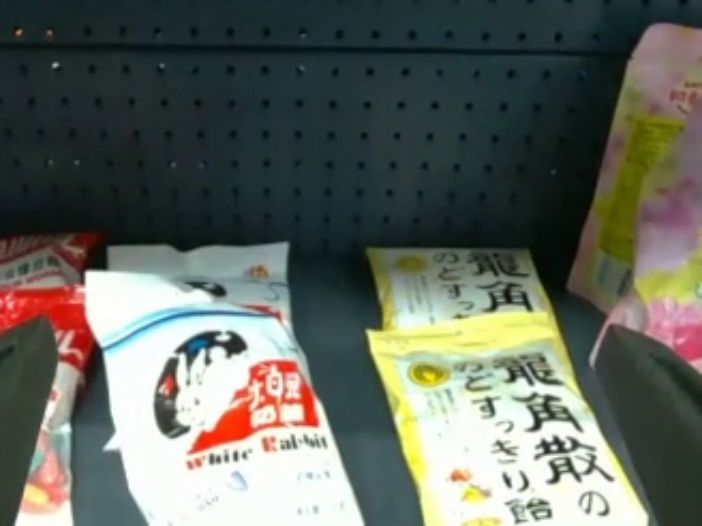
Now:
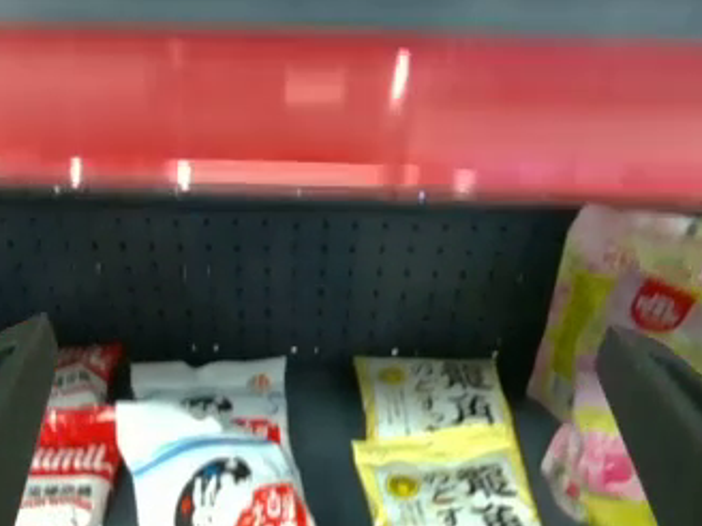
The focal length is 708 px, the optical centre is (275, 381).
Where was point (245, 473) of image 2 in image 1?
[239, 348]
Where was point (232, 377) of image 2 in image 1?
[226, 266]
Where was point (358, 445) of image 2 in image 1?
[374, 334]
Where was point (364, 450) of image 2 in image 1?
[381, 339]
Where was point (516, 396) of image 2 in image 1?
[556, 287]
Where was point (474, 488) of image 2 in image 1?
[513, 376]
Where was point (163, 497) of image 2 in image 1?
[141, 377]
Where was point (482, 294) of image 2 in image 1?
[517, 164]
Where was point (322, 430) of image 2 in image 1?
[329, 322]
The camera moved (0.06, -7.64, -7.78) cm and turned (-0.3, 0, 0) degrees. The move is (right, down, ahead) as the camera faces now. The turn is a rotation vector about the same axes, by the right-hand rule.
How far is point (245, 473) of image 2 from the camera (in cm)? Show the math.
Same point in image 1: (239, 348)
Lens distortion: small
With the camera's turn undone = (239, 348) rotated by (0.3, 0, 0) degrees = (239, 344)
Disparity in y = 344 − 473 = -129 px
Pixels from centre = 344 − 381 = -37 px
Depth = (focal length × move down − pixels from centre × move ahead) / disparity = (708 × (-7.64) − (-37) × (-7.78)) / (-129) = (-5409.12 − 287.86) / (-129) = -5696.98 / (-129) = 44.2 cm
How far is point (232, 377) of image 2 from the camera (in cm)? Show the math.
Same point in image 1: (226, 266)
Lens distortion: small
With the camera's turn undone = (226, 266) rotated by (0.3, 0, 0) degrees = (226, 262)
Disparity in y = 262 − 377 = -115 px
Pixels from centre = 262 − 381 = -119 px
Depth = (focal length × move down − pixels from centre × move ahead) / disparity = (708 × (-7.64) − (-119) × (-7.78)) / (-115) = (-5409.12 − 925.82) / (-115) = -6334.94 / (-115) = 55.1 cm
